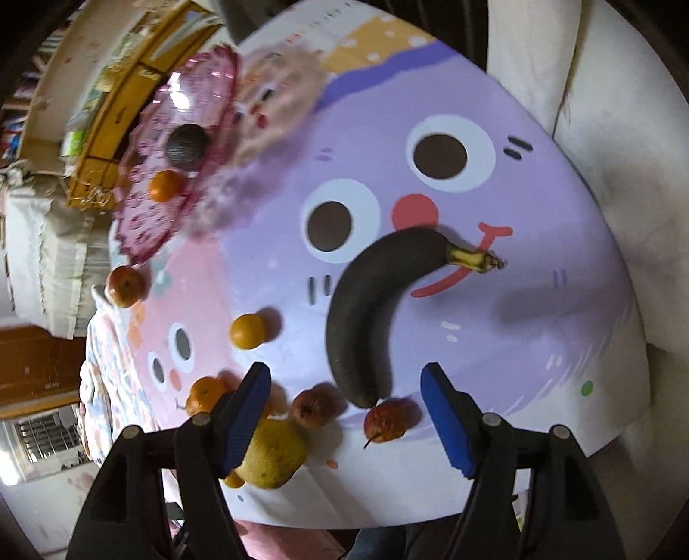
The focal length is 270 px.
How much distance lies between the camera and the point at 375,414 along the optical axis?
0.177 metres

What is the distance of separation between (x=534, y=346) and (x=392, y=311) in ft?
0.353

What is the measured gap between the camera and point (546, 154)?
0.427 feet

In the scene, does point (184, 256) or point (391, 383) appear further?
point (184, 256)

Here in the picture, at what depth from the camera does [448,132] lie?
15.9 cm

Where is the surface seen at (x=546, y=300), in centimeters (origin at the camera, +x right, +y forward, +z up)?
(13.7, 14.2, -0.3)

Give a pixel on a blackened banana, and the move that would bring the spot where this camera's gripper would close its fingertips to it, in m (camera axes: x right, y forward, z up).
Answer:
[366,310], offset (0.012, 0.043, 0.027)

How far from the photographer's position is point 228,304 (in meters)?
0.250

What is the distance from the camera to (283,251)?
0.219 m

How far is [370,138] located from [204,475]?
0.225 meters

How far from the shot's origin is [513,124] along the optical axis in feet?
0.451

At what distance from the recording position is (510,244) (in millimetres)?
150

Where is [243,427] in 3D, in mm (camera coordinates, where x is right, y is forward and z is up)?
(-35, 76, -44)

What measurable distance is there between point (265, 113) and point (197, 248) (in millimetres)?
172

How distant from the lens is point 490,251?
0.156 meters

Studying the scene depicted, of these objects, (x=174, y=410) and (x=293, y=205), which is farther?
(x=174, y=410)

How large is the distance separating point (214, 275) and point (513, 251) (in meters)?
0.275

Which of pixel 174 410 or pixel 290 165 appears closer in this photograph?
pixel 290 165
